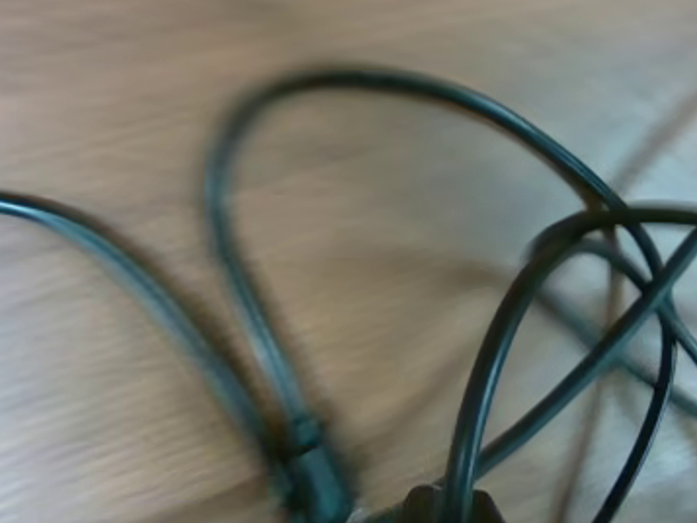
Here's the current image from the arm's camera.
Depth to pixel (637,375), please. 5.9 inches
What is the distance between the camera and pixel (323,160)? 5.3 inches
Please determine how far apart pixel (637,375) and pixel (172,350) are. 4.3 inches
How much distance separates the camera from pixel (118,6)? 4.9 inches
Pixel (621,223) vs pixel (151,287): is the first one nearer the camera? Answer yes or no. no
For this image, determine the depth of pixel (182,112). 5.0 inches
